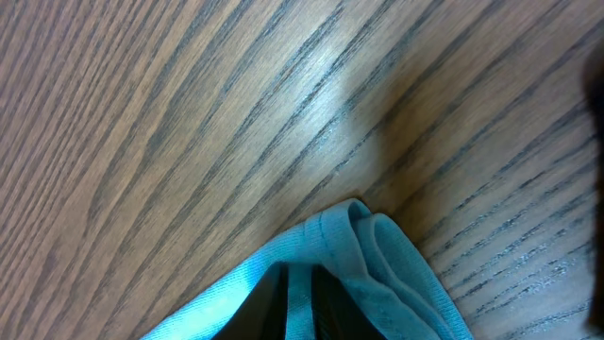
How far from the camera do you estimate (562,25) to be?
6.8 cm

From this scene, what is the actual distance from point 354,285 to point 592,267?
0.195ft

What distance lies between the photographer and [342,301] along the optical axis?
0.222 ft

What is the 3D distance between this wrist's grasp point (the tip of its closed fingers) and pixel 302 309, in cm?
0.8

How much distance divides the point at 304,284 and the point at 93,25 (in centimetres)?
10.9

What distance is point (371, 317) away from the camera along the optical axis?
0.088 metres

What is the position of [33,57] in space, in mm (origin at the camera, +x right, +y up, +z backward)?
(-97, 41, -111)

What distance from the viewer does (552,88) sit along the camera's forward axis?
0.071 m

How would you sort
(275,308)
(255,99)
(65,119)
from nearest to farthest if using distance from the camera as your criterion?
(275,308), (255,99), (65,119)

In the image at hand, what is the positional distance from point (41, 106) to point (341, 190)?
0.383ft

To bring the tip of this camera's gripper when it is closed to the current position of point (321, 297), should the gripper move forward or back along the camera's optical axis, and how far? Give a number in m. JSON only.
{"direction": "back", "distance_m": 0.021}

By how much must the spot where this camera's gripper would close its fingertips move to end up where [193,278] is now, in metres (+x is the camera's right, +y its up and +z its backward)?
(-0.039, -0.006, -0.018)

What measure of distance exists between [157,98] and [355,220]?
0.075 meters

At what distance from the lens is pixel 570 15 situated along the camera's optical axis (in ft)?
0.220

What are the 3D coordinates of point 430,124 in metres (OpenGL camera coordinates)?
(0.034, 0.012, -0.080)

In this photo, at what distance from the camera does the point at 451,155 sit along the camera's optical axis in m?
0.080

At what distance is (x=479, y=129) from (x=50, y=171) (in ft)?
0.499

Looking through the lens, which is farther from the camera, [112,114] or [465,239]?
[112,114]

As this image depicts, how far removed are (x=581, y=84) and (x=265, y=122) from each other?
3.07 inches

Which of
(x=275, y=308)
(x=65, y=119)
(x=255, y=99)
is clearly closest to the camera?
(x=275, y=308)

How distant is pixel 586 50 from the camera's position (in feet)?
0.221

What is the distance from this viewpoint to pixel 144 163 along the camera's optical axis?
0.108 meters

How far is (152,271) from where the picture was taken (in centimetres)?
11.8

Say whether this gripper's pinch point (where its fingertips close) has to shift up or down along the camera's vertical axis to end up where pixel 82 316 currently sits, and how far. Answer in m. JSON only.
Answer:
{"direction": "down", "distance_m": 0.031}

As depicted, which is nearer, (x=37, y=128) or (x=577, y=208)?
(x=577, y=208)

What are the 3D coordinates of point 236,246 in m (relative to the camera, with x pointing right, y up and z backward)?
(-0.021, -0.027, -0.105)

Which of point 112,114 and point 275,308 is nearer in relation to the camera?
point 275,308
